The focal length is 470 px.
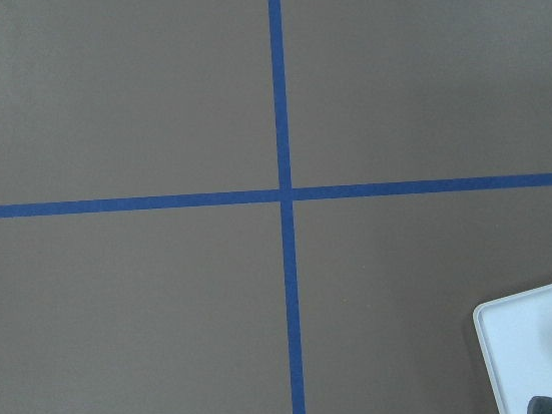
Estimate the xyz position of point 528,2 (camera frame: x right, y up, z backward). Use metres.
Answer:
(0.208, 0.168, -0.390)

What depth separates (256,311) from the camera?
14.50 inches

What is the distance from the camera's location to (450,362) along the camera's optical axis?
37.1cm

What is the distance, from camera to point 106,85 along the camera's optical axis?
0.375 metres

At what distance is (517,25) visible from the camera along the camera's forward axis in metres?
0.389

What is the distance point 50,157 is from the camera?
1.214ft

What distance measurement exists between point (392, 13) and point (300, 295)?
24.1cm

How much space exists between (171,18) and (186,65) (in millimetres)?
41

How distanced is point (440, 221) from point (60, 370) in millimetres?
323

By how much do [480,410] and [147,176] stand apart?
322 mm

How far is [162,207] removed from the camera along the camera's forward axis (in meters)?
0.371

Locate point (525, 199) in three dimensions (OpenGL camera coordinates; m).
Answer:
(0.200, 0.006, -0.381)

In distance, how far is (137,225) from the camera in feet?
1.211

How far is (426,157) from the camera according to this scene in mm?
380

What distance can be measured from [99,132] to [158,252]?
0.108 metres

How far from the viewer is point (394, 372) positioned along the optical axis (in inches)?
14.53

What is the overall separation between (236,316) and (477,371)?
7.66 inches

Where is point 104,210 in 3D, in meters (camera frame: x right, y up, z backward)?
(-0.137, -0.002, -0.369)
